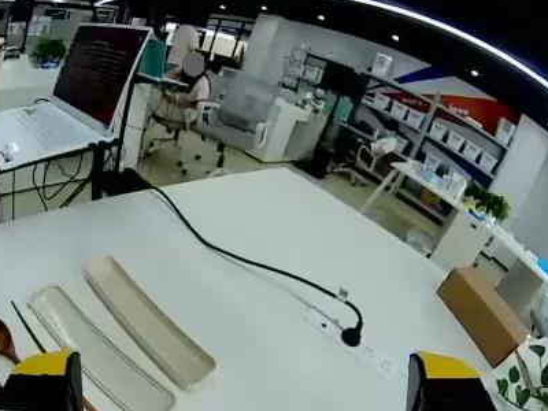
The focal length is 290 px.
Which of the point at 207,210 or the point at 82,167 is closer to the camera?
the point at 207,210

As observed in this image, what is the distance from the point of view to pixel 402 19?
3.774 meters

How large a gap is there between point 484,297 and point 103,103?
102.8 cm

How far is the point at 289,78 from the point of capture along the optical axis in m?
5.182

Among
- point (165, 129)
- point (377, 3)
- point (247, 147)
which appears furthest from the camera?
point (377, 3)

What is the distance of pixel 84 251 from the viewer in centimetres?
39.8

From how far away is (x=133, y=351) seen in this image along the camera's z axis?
0.957ft

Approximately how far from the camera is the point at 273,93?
8.692ft

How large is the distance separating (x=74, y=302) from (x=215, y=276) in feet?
0.781

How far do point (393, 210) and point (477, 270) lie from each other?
11.548 feet

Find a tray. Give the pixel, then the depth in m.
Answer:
(97, 355), 0.263 m

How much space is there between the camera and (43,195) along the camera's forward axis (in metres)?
1.503

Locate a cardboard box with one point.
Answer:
[484,313]

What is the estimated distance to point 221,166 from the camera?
2677mm

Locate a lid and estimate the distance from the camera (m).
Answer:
(150, 319), 0.339 m

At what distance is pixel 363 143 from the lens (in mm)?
4643

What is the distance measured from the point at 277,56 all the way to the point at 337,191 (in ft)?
10.314

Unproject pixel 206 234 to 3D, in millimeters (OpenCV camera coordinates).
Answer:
(-136, 59, 572)

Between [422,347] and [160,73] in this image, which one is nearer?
[422,347]

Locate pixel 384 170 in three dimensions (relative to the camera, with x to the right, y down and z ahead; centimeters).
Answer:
(190.4, -61.9, 473.6)
